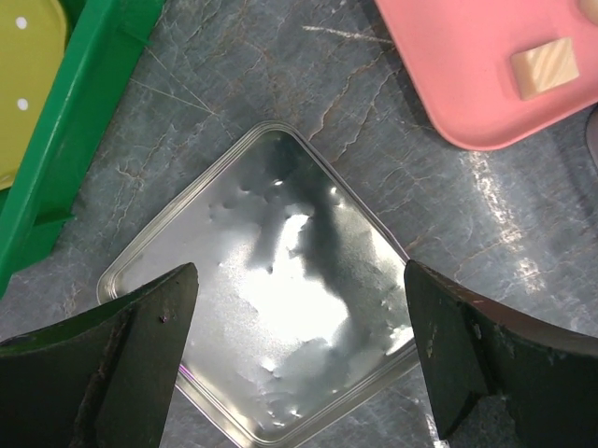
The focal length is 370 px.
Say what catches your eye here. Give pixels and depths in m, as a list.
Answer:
- silver lid (280, 309): 0.255 m

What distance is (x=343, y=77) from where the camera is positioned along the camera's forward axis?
0.726 ft

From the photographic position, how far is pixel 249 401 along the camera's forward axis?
0.27 m

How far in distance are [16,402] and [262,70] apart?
20.9 centimetres

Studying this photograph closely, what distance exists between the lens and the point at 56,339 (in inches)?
2.93

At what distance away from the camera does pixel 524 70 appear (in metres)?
0.20

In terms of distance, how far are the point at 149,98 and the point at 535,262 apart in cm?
27.0

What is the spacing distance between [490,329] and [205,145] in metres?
0.20

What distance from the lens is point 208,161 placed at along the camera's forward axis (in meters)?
0.24

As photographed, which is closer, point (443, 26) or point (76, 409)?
point (76, 409)

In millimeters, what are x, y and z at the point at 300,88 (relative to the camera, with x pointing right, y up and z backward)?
(-2, 84, -225)

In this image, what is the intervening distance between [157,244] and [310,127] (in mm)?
132

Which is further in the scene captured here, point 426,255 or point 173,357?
point 426,255

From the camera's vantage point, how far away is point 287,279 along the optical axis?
0.25m

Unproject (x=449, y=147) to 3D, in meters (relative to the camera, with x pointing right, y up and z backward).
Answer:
(0.089, 0.048, -0.224)

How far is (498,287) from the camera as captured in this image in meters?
0.24

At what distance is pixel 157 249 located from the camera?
0.26 metres

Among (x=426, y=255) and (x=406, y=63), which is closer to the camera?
(x=406, y=63)
